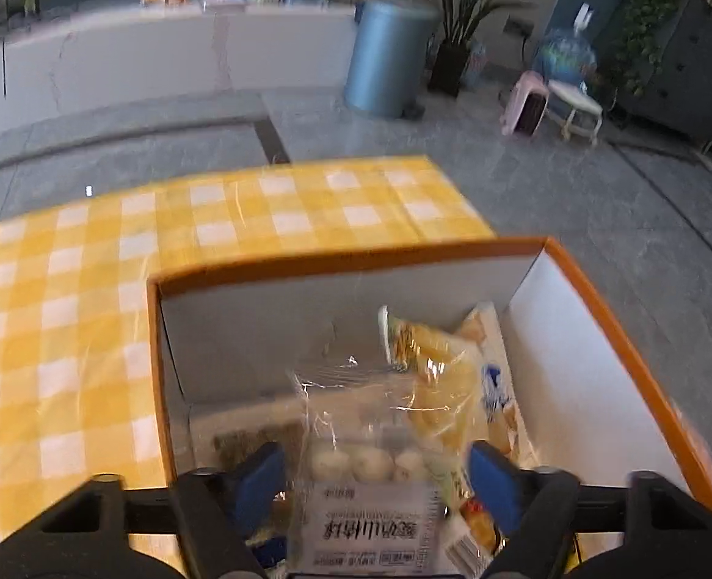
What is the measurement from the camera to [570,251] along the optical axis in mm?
1147

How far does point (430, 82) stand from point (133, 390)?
175.1 centimetres

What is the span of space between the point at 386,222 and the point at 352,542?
0.288 m

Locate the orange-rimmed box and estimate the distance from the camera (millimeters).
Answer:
(349, 261), 202 millimeters

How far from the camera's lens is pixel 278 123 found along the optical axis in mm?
1306

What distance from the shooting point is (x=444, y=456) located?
0.200 m

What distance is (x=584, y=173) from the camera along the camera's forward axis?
5.032ft

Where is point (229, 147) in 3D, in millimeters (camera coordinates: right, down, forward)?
(-344, -391, 1171)

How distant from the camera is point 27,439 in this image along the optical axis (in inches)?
8.36

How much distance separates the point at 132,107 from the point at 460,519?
149.8 cm

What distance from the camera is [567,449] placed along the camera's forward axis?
0.244 metres

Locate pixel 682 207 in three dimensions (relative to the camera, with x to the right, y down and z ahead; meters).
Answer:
(1.438, -0.413, 1.635)

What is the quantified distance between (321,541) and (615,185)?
1.790m

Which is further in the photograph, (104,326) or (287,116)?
(287,116)

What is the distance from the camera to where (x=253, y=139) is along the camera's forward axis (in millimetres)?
1214

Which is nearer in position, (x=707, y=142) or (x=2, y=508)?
(x=2, y=508)

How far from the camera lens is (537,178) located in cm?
139.2

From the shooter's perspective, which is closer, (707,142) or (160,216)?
(160,216)
